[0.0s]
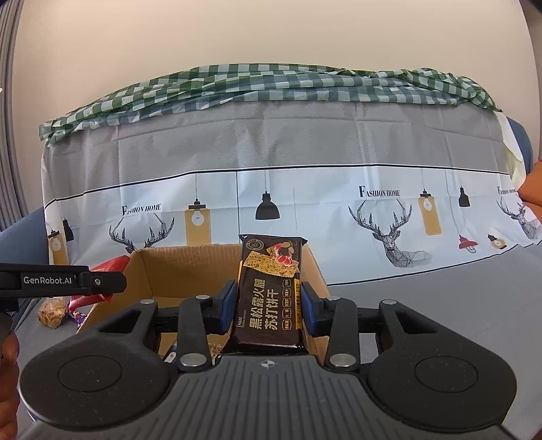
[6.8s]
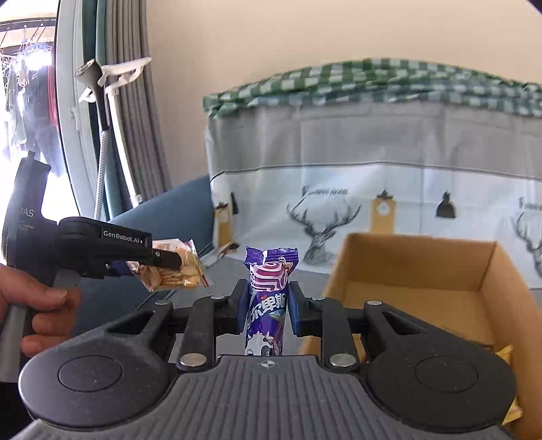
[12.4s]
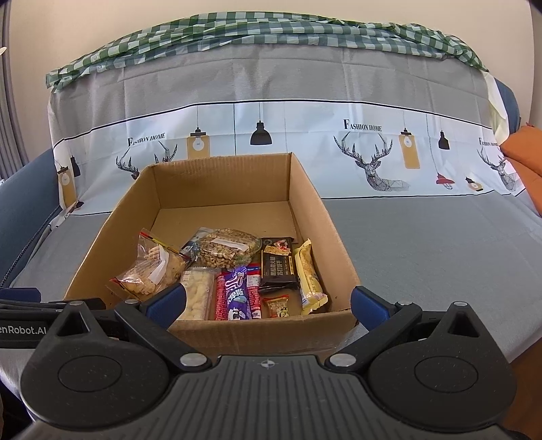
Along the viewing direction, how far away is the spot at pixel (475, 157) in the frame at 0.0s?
about 63.9 cm

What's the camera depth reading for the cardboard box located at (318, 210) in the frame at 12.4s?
about 31.4 cm

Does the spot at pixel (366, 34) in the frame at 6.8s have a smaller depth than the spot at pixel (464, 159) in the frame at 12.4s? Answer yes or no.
yes

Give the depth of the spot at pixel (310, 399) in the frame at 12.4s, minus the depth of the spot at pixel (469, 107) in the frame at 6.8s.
-40.0 cm

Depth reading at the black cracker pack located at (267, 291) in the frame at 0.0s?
about 12.4 cm

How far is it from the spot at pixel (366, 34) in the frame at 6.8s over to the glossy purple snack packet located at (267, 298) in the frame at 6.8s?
about 87.4 cm

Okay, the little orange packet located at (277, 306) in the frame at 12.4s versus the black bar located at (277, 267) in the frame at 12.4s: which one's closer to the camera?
the little orange packet

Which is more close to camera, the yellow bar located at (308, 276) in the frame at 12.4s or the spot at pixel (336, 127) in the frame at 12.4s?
the yellow bar located at (308, 276) in the frame at 12.4s

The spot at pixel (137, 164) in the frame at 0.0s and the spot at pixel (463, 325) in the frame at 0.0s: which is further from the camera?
the spot at pixel (137, 164) in the frame at 0.0s

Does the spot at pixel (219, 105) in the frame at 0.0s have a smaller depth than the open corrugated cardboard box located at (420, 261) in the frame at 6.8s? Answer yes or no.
no

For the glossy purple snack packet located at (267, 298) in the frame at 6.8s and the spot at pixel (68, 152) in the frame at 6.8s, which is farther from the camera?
the spot at pixel (68, 152) in the frame at 6.8s

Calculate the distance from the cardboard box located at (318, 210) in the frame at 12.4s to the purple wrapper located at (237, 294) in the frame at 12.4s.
about 14.3 cm

